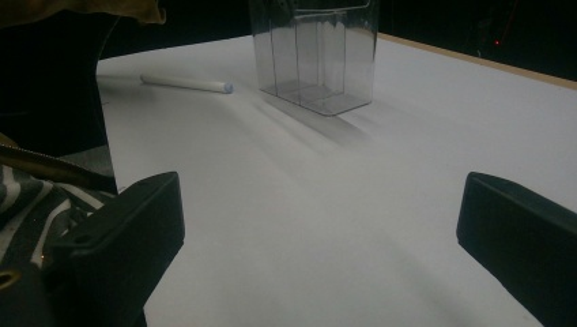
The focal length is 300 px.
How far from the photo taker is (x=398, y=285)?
16.4 cm

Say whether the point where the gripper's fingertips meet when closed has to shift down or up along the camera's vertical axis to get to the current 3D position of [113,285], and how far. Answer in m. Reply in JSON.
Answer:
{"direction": "down", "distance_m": 0.018}

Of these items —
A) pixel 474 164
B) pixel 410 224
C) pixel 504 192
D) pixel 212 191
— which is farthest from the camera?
pixel 474 164

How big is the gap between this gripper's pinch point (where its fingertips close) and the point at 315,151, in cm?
16.3

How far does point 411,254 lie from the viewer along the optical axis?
0.181 m

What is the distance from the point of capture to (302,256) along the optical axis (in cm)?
18.0

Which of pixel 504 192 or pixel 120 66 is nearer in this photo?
pixel 504 192

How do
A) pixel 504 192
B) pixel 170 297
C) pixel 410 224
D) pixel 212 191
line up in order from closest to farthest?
1. pixel 504 192
2. pixel 170 297
3. pixel 410 224
4. pixel 212 191

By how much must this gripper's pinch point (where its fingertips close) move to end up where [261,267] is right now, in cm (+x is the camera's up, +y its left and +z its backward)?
(-5.5, 2.4, -6.2)

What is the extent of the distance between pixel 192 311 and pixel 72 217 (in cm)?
13.0

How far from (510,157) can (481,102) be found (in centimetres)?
11.5

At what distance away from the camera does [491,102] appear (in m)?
0.350

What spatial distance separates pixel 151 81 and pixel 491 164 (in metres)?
0.419

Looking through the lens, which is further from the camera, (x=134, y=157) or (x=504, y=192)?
(x=134, y=157)

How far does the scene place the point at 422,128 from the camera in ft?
1.009

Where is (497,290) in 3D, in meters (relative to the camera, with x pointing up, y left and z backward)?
(-0.070, -0.115, -0.161)

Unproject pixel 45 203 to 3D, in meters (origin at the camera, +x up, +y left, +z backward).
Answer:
(-0.030, 0.179, -0.216)

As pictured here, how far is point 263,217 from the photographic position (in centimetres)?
20.7

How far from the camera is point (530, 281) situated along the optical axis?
0.069m

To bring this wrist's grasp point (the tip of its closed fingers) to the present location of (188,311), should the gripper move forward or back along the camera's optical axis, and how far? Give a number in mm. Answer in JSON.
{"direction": "forward", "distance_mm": 40}

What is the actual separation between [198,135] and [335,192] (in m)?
0.155

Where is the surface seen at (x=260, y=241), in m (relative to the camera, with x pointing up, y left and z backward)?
(-0.051, 0.018, -0.190)

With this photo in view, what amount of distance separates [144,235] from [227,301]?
10.5 centimetres

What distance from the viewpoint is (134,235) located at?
0.065 metres

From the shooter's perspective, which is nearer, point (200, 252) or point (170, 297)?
point (170, 297)

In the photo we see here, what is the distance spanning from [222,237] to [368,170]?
0.131 meters

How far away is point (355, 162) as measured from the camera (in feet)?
0.855
